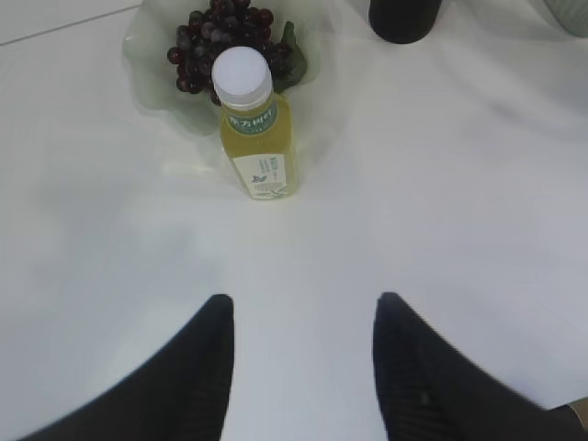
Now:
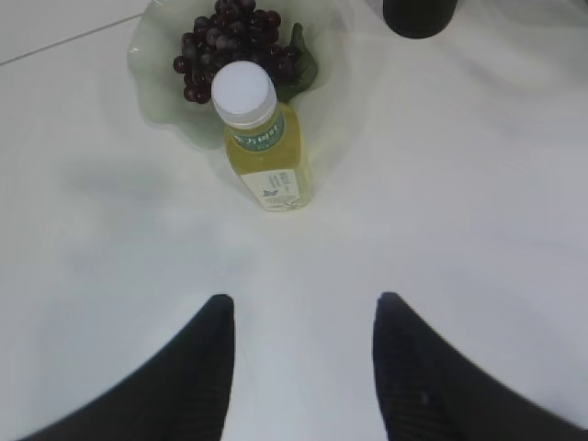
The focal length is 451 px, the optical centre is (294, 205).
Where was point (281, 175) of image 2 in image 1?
[271, 159]
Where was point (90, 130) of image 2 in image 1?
[81, 114]
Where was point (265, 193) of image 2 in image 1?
[254, 178]
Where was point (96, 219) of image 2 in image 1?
[84, 201]
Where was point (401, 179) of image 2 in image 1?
[382, 173]
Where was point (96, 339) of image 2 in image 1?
[80, 318]
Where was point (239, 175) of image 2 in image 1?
[231, 159]
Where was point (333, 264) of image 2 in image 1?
[316, 251]
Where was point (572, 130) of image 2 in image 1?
[540, 134]
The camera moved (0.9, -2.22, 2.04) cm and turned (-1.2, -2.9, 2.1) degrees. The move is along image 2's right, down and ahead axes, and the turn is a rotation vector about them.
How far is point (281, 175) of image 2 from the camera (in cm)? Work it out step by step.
Match in image 1: (271, 159)
Lens distortion: small
With the camera's turn undone = (271, 159) rotated by (1.2, 2.9, -2.1) degrees = (292, 150)
Disparity in y = 150 - 175 = -25 px
Pixels from centre = 150 - 205 = -55 px
Depth = (focal length × move down - pixels from centre × move ahead) / disparity = (451 × (-2.22) - (-55) × 2.04) / (-25) = (-1001.22 - (-112.2)) / (-25) = -889.02 / (-25) = 35.6 cm
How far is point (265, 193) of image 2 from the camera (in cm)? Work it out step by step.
Match in image 1: (254, 178)
Lens distortion: small
With the camera's turn undone = (254, 178) rotated by (1.2, 2.9, -2.1) degrees = (276, 170)
Disparity in y = 170 - 193 = -23 px
Pixels from centre = 170 - 205 = -35 px
Depth = (focal length × move down - pixels from centre × move ahead) / disparity = (451 × (-2.22) - (-35) × 2.04) / (-23) = (-1001.22 - (-71.4)) / (-23) = -929.82 / (-23) = 40.4 cm
